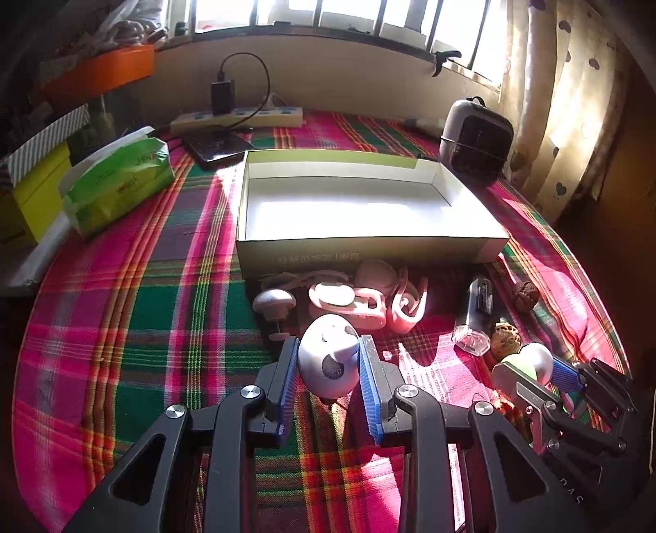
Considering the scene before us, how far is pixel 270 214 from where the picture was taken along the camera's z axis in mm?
217

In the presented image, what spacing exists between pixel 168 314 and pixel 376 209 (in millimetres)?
207

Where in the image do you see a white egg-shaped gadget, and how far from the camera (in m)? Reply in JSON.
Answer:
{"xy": [329, 363], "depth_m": 0.107}

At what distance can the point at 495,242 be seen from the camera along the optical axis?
19.7cm

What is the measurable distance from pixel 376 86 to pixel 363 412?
2.085ft

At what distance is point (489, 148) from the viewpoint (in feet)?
0.958

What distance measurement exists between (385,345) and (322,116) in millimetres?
508

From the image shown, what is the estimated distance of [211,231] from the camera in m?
0.199

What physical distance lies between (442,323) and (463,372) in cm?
4.0

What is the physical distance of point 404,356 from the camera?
15.1 centimetres

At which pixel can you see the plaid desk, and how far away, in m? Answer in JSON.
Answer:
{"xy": [123, 328], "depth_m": 0.132}

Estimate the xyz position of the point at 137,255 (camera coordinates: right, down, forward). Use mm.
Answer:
(-165, -21, 172)

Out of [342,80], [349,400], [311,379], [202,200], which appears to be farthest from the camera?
[342,80]

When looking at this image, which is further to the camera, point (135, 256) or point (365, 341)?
point (135, 256)

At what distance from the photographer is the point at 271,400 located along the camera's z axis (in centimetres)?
7.5

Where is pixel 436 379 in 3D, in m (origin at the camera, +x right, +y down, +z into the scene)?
(0.069, 0.064, 0.142)

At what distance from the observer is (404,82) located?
45.5cm

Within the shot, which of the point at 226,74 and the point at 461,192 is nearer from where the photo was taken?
the point at 461,192

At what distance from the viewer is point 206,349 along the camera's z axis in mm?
137
